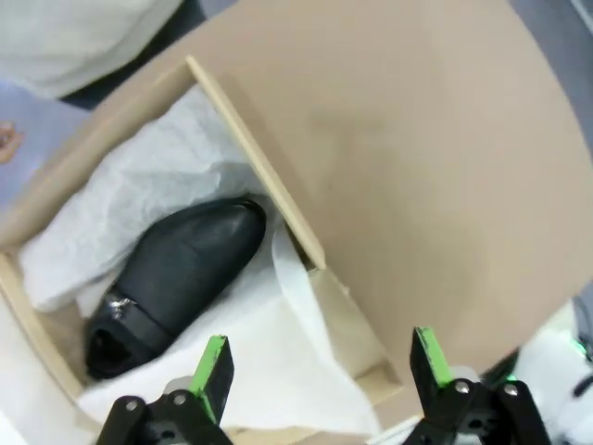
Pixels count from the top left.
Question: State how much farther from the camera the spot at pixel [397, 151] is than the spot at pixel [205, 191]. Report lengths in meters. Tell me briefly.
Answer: by 0.040 m

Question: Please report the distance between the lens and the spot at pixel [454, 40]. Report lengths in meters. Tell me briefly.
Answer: Depth: 0.274 m.

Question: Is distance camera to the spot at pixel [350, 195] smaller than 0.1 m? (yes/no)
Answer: No.

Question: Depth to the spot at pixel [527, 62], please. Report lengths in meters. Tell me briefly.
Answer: Estimated at 0.266 m.

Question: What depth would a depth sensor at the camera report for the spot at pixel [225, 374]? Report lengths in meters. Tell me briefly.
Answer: Somewhere near 0.116 m.

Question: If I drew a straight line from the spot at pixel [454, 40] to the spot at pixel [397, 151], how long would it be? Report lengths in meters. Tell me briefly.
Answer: Estimated: 0.138 m.

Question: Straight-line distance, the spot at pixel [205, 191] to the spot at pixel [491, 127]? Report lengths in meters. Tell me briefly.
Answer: Somewhere around 0.280 m.

